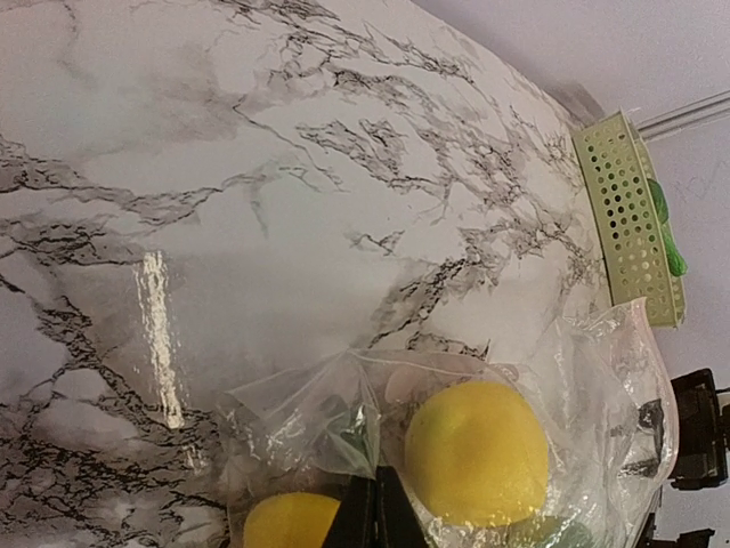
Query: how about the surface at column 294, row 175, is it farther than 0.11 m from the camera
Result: yep
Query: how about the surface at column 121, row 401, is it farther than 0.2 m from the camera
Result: nope
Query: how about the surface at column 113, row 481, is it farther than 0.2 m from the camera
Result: nope
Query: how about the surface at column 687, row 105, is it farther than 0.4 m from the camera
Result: yep
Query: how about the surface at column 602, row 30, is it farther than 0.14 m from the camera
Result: yep
